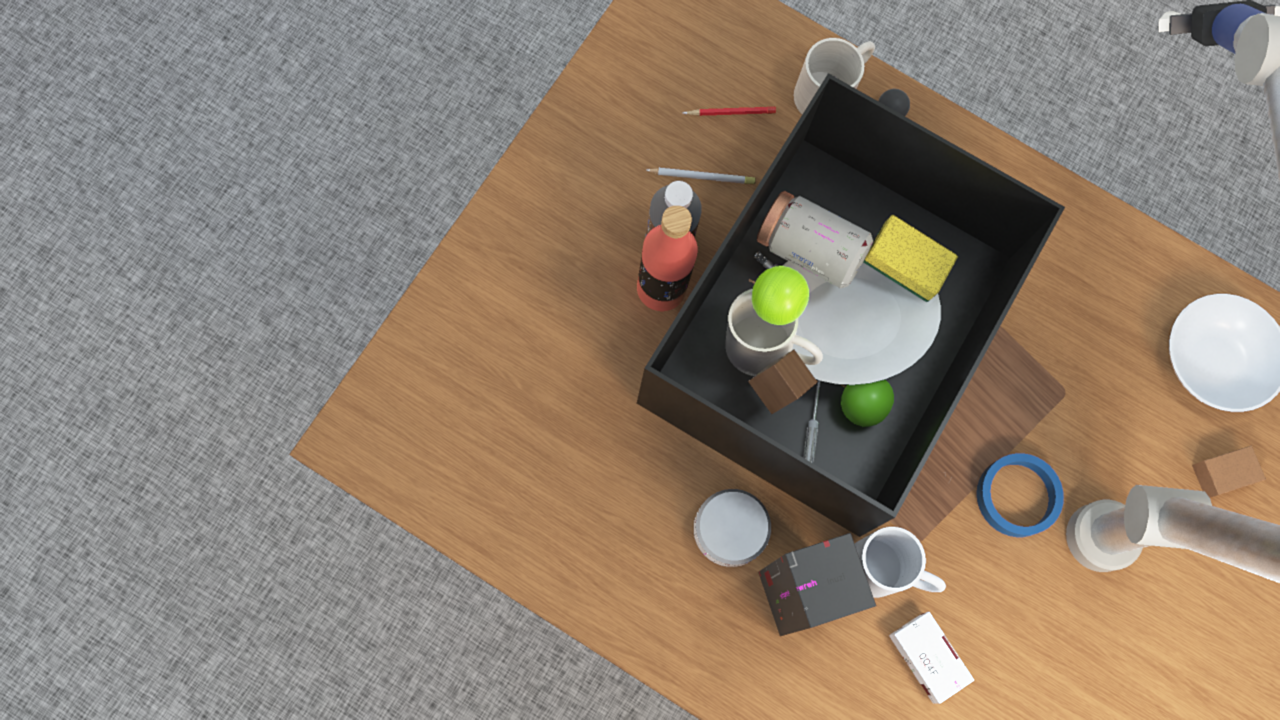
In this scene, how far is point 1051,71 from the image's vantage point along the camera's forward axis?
262.5cm

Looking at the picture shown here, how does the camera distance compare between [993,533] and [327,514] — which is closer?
[993,533]

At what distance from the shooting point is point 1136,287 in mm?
1585

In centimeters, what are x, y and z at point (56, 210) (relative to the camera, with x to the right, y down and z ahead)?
(-110.1, -28.2, 244.4)

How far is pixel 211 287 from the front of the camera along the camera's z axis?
242.2 centimetres

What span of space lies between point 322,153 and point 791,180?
4.008 ft

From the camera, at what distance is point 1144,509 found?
131.1 centimetres

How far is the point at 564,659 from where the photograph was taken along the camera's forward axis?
2.286m

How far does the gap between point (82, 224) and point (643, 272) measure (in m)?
1.450

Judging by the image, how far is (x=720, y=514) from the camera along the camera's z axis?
1454 mm

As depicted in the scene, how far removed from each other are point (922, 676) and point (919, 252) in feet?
1.565

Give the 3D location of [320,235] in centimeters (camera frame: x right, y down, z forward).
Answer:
(-60.6, -23.6, 245.9)

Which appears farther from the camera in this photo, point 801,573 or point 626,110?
point 626,110

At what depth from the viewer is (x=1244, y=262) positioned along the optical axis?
2.543 meters

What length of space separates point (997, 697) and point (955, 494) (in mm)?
231

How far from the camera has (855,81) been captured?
5.178 feet
